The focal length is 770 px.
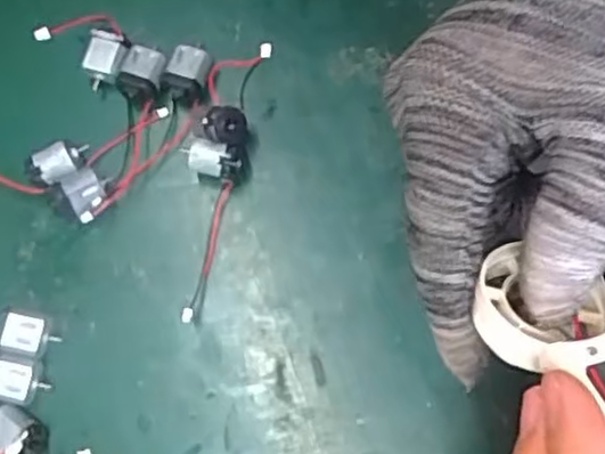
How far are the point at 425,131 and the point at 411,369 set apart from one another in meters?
0.139

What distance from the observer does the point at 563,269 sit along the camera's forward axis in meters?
0.215

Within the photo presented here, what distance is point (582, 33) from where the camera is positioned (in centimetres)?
21.5

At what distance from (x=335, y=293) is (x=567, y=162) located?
147 millimetres

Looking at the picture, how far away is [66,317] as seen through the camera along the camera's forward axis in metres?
0.345

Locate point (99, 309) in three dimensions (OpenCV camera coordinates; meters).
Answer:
(-0.091, 0.037, 0.346)

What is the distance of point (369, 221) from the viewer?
0.344m

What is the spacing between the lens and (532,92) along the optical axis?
0.217 meters

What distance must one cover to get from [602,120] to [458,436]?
16.4 centimetres

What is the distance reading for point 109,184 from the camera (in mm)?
349

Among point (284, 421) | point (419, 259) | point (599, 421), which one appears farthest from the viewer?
point (284, 421)

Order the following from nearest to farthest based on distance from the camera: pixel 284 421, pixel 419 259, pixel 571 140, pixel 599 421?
pixel 599 421, pixel 571 140, pixel 419 259, pixel 284 421

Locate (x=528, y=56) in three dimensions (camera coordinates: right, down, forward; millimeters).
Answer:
(64, -48, 216)

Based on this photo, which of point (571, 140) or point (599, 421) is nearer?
point (599, 421)

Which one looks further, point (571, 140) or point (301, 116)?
point (301, 116)

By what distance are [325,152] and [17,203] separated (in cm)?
14.4

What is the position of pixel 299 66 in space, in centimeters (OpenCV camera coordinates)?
(-0.2, -7.5, 35.8)

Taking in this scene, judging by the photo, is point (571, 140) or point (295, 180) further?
point (295, 180)

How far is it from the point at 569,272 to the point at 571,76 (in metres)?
0.055

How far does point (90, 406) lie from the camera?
338mm

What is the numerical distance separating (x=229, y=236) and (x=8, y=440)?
0.411 feet

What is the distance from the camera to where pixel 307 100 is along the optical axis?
0.357m

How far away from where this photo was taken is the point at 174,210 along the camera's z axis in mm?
354
